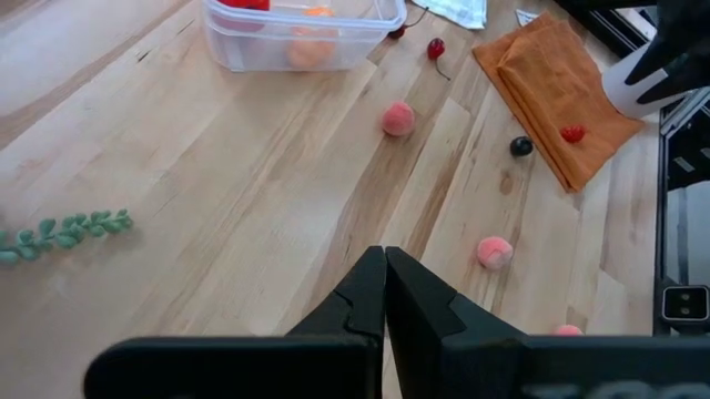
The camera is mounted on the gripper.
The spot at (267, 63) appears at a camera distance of 32 cm.
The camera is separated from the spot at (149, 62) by 30 cm.
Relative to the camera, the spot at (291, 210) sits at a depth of 31 cm.
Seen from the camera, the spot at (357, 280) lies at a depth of 8 cm.
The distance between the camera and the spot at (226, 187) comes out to 29 cm.
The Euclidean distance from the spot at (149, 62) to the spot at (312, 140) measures 15 cm.
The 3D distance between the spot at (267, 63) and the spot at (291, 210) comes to 14 cm.
